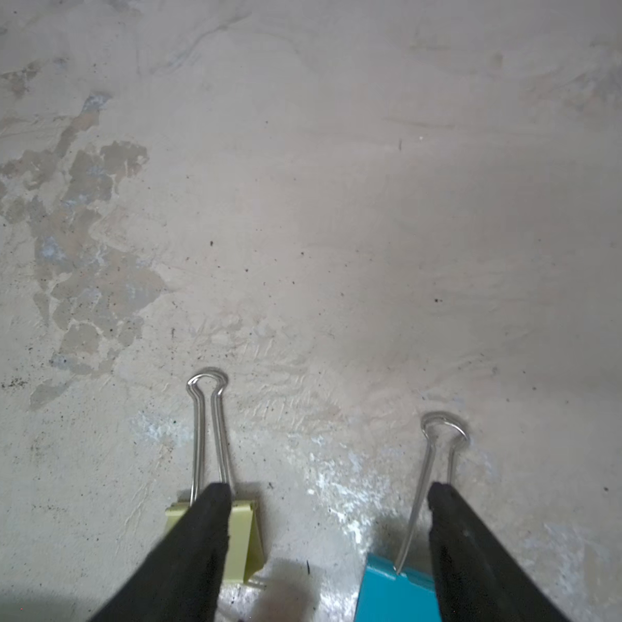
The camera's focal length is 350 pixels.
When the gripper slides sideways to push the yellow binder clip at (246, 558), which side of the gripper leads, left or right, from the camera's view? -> Left.
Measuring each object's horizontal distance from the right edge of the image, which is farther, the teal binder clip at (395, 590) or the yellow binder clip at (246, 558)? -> The yellow binder clip.
